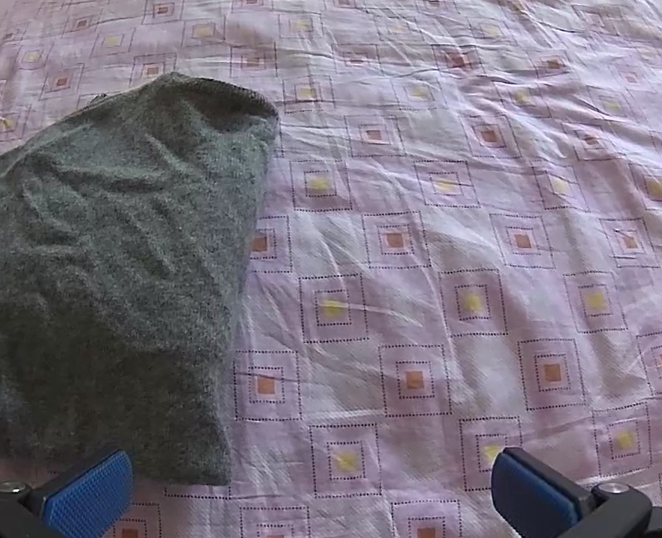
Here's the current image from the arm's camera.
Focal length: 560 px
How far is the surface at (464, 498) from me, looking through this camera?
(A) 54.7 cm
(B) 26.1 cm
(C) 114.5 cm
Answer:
B
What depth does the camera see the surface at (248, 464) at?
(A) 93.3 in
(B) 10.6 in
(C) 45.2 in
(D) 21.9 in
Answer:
B
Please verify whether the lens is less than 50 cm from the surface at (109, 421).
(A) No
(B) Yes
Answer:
B
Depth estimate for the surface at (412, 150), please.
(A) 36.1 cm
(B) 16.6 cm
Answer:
A
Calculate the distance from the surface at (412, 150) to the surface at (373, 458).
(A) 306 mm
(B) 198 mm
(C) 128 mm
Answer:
B
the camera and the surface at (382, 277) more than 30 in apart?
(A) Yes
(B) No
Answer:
B
